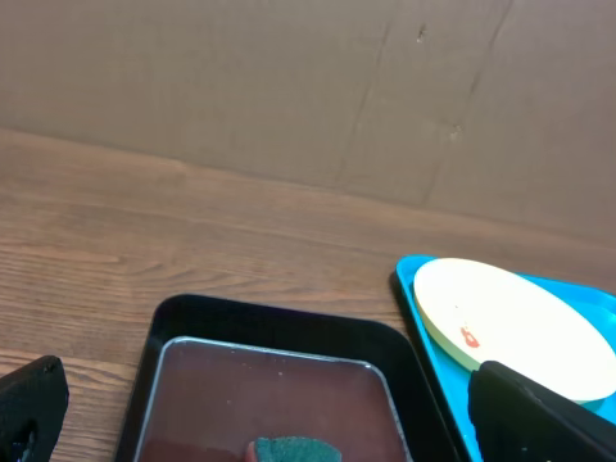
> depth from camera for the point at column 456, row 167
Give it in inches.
I'd say 25.5 inches.
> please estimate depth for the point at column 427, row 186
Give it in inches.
That's 26.0 inches.
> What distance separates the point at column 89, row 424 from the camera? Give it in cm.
Around 23.5 centimetres.
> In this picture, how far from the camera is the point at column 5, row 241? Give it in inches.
I'd estimate 13.6 inches.
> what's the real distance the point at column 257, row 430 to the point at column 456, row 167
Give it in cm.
The distance is about 51.3 centimetres.
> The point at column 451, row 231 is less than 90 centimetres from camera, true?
yes
